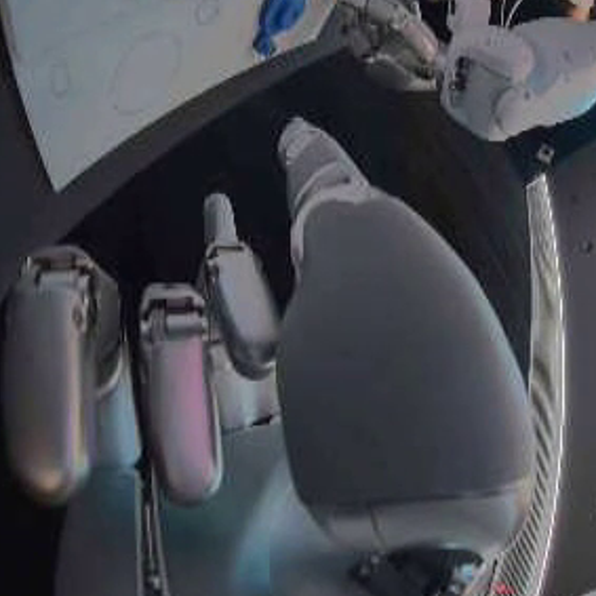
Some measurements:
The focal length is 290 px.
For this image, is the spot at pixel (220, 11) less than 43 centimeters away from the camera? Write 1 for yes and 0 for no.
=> 1
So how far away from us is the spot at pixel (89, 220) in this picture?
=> 24.3 centimeters
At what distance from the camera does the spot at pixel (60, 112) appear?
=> 12.0 centimeters
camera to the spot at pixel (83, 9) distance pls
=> 8.3 centimeters
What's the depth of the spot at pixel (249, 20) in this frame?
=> 21.0 centimeters
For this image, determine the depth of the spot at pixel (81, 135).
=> 15.1 centimeters
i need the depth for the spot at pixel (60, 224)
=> 20.5 centimeters
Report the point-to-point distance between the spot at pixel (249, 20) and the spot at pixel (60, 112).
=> 18.1 centimeters
